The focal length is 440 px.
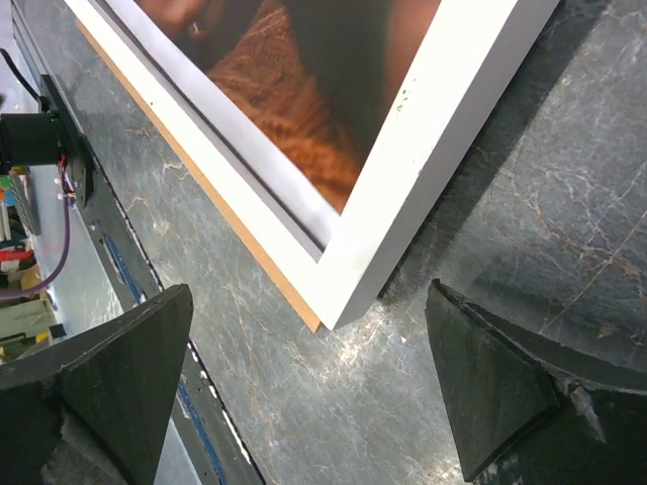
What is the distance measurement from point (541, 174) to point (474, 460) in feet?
0.27

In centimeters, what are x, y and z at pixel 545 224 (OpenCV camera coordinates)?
(6.6, -0.5, 13.1)

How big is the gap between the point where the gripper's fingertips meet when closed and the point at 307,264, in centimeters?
2.9

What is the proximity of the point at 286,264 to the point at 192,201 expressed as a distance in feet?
0.49

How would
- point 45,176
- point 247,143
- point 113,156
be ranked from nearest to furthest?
1. point 247,143
2. point 113,156
3. point 45,176

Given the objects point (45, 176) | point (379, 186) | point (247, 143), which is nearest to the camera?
point (379, 186)

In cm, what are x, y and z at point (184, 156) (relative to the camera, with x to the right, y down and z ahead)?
(-9.5, -5.9, 29.4)

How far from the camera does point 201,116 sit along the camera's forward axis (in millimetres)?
240

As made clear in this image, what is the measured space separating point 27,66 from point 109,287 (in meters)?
0.39

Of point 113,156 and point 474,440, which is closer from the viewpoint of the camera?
point 474,440

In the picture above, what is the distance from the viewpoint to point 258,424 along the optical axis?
29.7cm

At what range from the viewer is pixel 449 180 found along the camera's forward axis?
14.4 centimetres

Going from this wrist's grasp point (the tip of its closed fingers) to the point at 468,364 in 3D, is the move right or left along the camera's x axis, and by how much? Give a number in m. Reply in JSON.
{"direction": "right", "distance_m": 0.041}

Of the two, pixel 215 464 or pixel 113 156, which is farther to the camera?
pixel 113 156

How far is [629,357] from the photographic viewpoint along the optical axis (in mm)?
122

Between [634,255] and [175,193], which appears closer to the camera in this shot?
[634,255]

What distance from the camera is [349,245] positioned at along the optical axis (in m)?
0.16

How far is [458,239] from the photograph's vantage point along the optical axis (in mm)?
155

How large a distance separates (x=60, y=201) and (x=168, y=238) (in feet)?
1.30

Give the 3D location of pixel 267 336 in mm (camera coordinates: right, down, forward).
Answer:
(-34, 58, 265)

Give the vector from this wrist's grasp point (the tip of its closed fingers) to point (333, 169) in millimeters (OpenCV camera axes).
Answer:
(9, -47, 27)

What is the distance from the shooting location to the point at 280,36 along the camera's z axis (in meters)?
0.19

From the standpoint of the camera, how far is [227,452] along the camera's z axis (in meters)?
0.34

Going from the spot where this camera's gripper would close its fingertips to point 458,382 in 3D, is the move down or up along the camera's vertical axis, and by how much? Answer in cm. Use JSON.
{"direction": "down", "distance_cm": 2.0}

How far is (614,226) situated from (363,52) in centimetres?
10.0

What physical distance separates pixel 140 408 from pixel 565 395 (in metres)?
0.09

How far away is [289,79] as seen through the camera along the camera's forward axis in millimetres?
191
